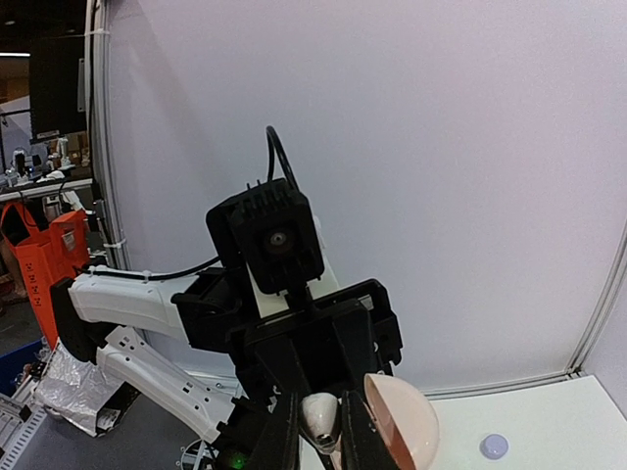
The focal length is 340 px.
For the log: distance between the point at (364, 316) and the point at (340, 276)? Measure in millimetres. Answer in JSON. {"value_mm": 381}
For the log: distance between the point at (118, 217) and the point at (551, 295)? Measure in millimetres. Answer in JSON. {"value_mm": 838}
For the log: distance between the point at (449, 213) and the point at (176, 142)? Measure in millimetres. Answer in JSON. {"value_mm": 439}
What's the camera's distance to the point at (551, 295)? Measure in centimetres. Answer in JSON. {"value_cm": 55.8}
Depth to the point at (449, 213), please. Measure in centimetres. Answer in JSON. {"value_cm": 50.2}
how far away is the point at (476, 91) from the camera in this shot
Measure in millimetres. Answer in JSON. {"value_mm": 426}
